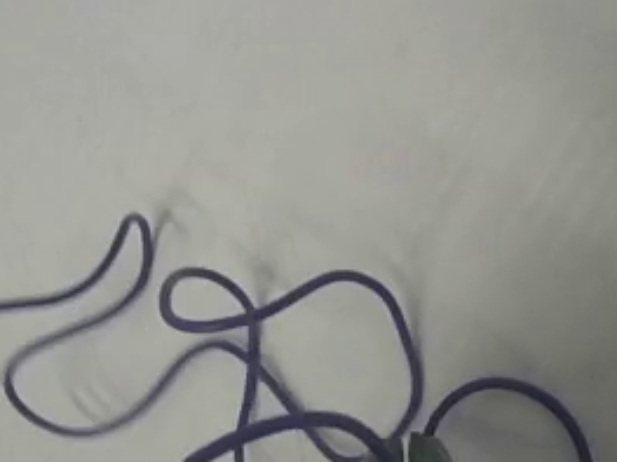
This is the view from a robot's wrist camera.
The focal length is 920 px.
> i need the depth for the point at (163, 139)
[cm]
19.2 cm
> Which of the point at (608, 322) or the point at (205, 376) is the shorter distance from the camera?
the point at (608, 322)
> Estimate the distance between the camera and the point at (498, 179). [cm]
15.2 cm
